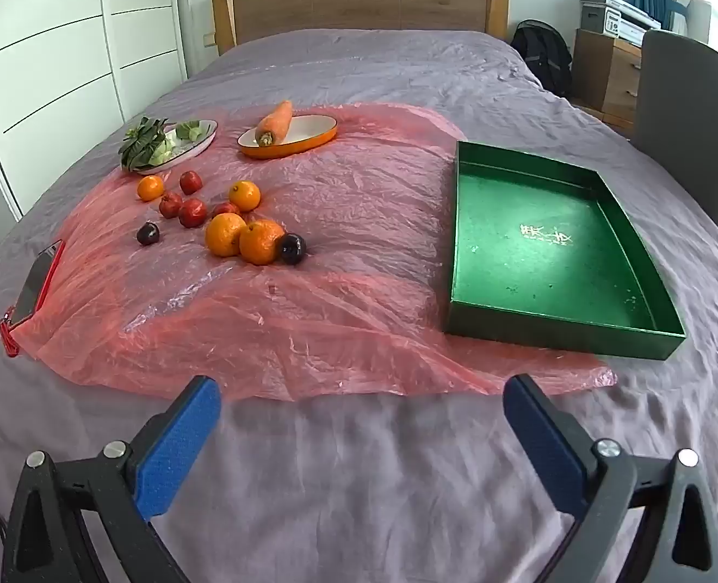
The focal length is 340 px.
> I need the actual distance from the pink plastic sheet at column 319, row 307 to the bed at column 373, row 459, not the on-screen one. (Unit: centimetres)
Roughly 11.5 cm
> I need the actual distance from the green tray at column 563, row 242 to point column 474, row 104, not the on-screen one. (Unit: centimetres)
Roughly 51.8 cm
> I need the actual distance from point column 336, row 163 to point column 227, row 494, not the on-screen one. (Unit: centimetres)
Roughly 37.5 cm
